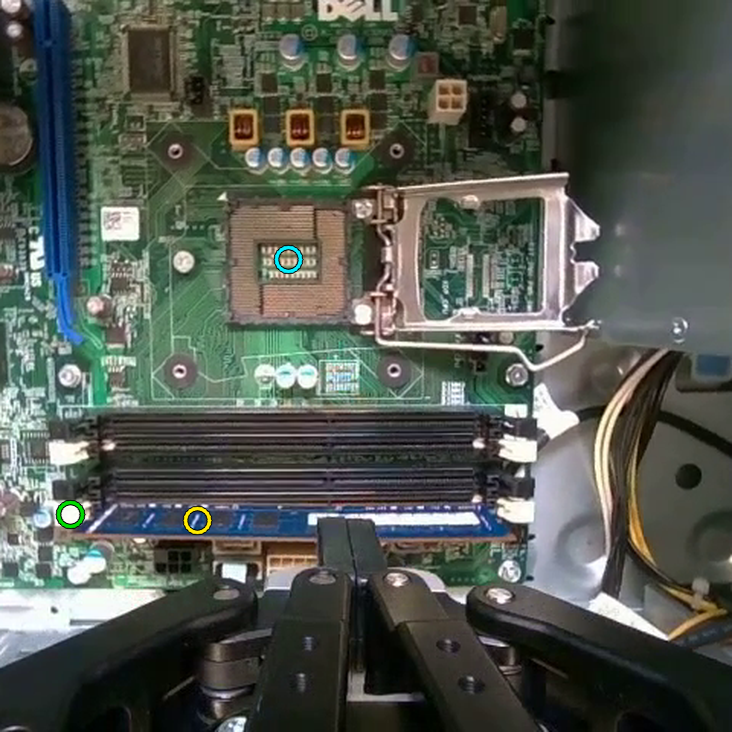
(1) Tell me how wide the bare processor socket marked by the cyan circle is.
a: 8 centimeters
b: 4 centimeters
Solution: b
